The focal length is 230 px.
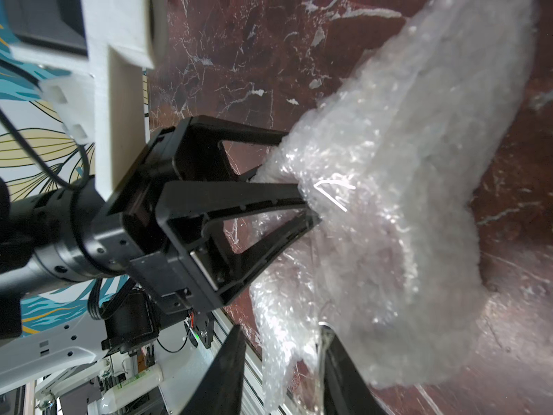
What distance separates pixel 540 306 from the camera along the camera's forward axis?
0.372 ft

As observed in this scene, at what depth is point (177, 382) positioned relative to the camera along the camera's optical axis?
25.59 inches

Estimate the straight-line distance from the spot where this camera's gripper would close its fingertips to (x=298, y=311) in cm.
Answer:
1.8

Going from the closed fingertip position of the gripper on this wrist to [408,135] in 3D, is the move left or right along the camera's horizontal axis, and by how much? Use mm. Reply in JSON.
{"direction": "right", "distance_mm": 44}

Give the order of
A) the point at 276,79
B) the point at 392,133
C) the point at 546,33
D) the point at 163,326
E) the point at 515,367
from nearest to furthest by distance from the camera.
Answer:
the point at 392,133 → the point at 546,33 → the point at 515,367 → the point at 276,79 → the point at 163,326

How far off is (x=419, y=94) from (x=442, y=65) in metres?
0.014

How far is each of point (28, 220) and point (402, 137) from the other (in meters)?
0.186

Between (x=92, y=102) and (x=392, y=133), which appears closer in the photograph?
(x=392, y=133)

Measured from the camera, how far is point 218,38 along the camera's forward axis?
29.0 centimetres

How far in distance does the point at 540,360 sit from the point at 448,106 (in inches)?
5.16

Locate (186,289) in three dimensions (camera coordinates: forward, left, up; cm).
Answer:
(11.9, 4.5, -3.9)

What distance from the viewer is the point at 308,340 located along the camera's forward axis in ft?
0.337

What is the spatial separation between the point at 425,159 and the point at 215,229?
9.0 centimetres

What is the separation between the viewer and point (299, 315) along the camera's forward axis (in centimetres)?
11.0

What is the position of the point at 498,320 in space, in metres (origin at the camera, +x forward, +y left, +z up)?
(0.126, -0.121, -0.057)

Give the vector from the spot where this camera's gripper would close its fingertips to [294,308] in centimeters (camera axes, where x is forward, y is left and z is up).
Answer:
(1.7, -0.7, 0.4)

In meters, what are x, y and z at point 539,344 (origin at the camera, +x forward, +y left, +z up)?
(0.116, -0.132, -0.064)

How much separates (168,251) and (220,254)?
0.024 metres

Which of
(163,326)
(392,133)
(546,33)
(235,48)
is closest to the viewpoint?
(392,133)

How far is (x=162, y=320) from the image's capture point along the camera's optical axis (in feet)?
1.386

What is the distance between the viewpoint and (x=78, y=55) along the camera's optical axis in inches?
3.45

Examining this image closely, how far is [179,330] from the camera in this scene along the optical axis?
0.542 m

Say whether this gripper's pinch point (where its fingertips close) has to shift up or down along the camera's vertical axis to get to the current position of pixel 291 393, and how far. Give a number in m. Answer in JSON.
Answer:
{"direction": "down", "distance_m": 0.155}

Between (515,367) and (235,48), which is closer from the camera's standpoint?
(515,367)

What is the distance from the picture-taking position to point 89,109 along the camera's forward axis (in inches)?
4.14

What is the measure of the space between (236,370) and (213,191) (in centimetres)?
6.3

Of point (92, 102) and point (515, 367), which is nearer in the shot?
point (92, 102)
